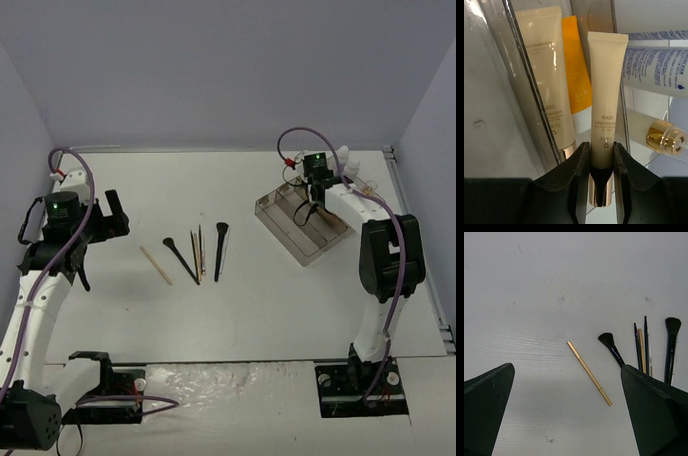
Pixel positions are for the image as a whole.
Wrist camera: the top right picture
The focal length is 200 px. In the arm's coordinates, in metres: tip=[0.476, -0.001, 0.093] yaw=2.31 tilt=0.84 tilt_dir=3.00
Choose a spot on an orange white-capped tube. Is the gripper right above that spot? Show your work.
Orange white-capped tube: at (575, 79)
Where the gripper would land: (567, 126)
Offset right in the image ≈ 0.019 m
Offset up in the image ≈ 0.041 m
Image right, in the arm's axes = (cos(yaw), sin(yaw)) = (cos(2.31), sin(2.31)) = (-0.674, 0.739)
Image up, in the arm's axes = (-sin(yaw), cos(yaw)) = (-0.739, -0.674)
Move = offset right × image right + offset up × image up = 0.019 × (-0.674, 0.739) + 0.041 × (-0.739, -0.674) = (-0.043, -0.014) m
Goal = tip + move = (0.476, -0.001) + (-0.043, -0.014) = (0.433, -0.015) m
Distance to move = √((-0.043)² + (-0.014)²) = 0.045 m
Lined up (within 0.02 m)? 0.045 ≥ 0.02, so no
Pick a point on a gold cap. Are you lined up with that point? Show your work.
Gold cap: at (600, 190)
Where the gripper would land: (567, 126)
Offset right in the image ≈ -0.020 m, after correcting for the viewing angle (in raw pixels, the point is right of the landing spot)
Offset up in the image ≈ -0.017 m
Image right, in the arm's axes = (cos(yaw), sin(yaw)) = (cos(2.31), sin(2.31)) = (-0.674, 0.739)
Image up, in the arm's axes = (-sin(yaw), cos(yaw)) = (-0.739, -0.674)
Move = offset right × image right + offset up × image up = -0.020 × (-0.674, 0.739) + (-0.017) × (-0.739, -0.674) = (0.026, -0.003) m
Goal = tip + move = (0.476, -0.001) + (0.026, -0.003) = (0.502, -0.004) m
Distance to move = √(0.026² + (-0.003)²) = 0.026 m
Lined up (within 0.02 m)? 0.026 ≥ 0.02, so no
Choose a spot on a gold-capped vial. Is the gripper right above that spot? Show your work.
Gold-capped vial: at (668, 139)
Where the gripper would land: (567, 126)
Offset right in the image ≈ 0.083 m
Offset up in the image ≈ -0.020 m
Image right, in the arm's axes = (cos(yaw), sin(yaw)) = (cos(2.31), sin(2.31)) = (-0.674, 0.739)
Image up, in the arm's axes = (-sin(yaw), cos(yaw)) = (-0.739, -0.674)
Move = offset right × image right + offset up × image up = 0.083 × (-0.674, 0.739) + (-0.020) × (-0.739, -0.674) = (-0.041, 0.075) m
Goal = tip + move = (0.476, -0.001) + (-0.041, 0.075) = (0.435, 0.074) m
Distance to move = √((-0.041)² + 0.075²) = 0.085 m
Lined up (within 0.02 m)? 0.085 ≥ 0.02, so no
